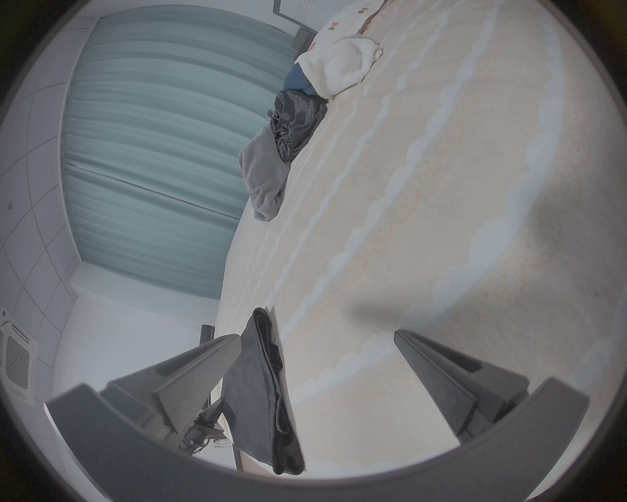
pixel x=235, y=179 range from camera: 54.6 inches
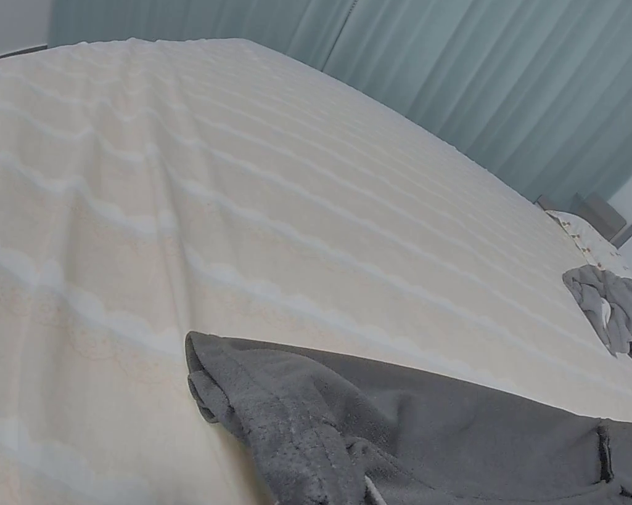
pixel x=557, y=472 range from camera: 7.0 inches
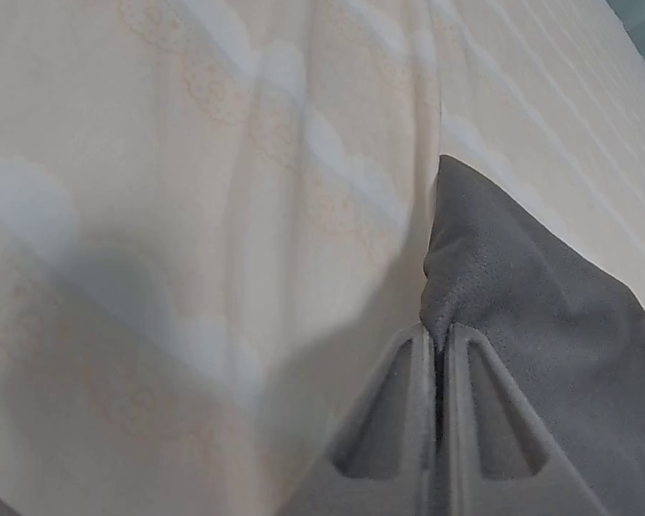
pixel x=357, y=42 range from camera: 5.2 inches
